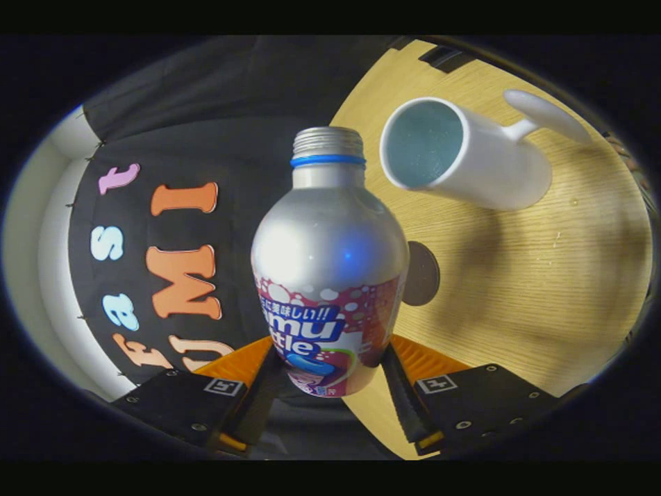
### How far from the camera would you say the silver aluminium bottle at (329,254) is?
About 77 mm.

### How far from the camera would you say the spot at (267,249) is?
About 83 mm.

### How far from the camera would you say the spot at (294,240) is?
About 79 mm.

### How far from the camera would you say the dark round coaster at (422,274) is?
About 210 mm.

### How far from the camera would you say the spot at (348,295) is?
About 80 mm.

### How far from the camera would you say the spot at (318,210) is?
About 82 mm.

